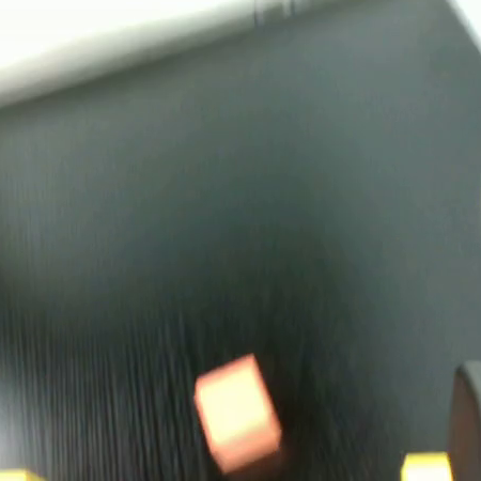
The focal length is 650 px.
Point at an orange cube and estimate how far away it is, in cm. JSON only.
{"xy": [241, 424], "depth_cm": 36.9}
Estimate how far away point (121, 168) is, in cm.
53.3
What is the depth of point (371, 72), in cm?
55.6
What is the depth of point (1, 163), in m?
0.554
